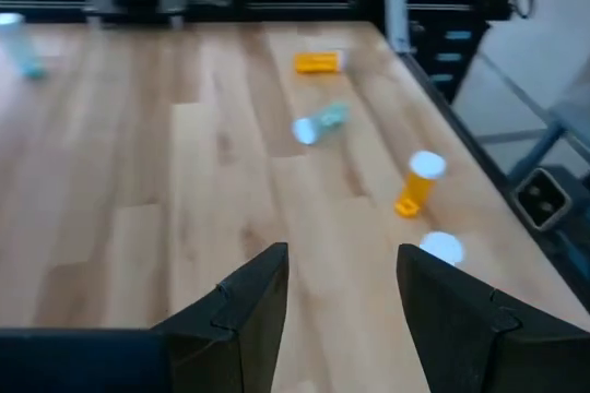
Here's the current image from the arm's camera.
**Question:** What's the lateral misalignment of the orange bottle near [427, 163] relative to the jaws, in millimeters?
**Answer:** 79 millimeters to the right

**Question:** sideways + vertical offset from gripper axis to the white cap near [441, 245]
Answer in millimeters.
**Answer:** 73 millimeters to the right, then 54 millimeters down

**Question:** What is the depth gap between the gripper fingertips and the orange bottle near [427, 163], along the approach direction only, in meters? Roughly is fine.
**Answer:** 0.18 meters

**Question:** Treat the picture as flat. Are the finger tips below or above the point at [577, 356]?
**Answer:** above

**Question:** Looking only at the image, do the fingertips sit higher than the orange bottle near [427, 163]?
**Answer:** no

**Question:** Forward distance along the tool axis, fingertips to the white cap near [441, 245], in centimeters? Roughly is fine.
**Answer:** 12 centimeters

